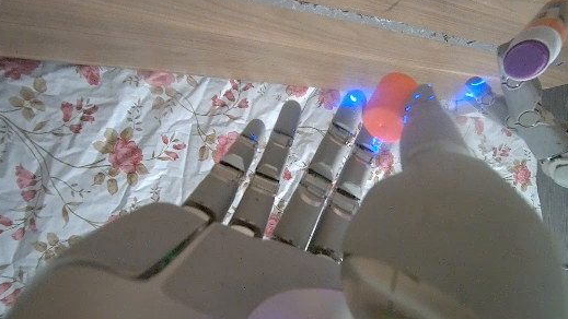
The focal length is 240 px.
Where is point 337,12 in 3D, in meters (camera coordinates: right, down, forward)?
(0.070, -0.173, 0.327)

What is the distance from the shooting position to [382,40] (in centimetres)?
39.5

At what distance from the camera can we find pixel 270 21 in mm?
344

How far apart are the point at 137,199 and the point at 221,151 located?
0.581 feet

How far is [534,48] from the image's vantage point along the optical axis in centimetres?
14.7

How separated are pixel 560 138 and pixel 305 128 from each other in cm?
44.3

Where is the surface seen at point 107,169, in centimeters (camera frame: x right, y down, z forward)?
(-32.1, 2.0, 47.8)

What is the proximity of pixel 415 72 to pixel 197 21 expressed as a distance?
1.418ft

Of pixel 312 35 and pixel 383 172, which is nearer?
pixel 312 35

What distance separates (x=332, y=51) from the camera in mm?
431

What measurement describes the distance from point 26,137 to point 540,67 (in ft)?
2.168

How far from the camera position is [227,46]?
0.410 metres

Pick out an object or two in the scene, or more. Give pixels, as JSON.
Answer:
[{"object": "cap", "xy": [391, 105]}]

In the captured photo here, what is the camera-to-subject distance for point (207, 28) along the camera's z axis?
361 mm

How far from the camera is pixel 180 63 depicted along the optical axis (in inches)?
18.32

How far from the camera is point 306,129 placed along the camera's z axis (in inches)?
23.23

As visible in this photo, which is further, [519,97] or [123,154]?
[123,154]

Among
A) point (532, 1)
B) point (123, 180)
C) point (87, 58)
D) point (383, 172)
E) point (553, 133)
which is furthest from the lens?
point (383, 172)
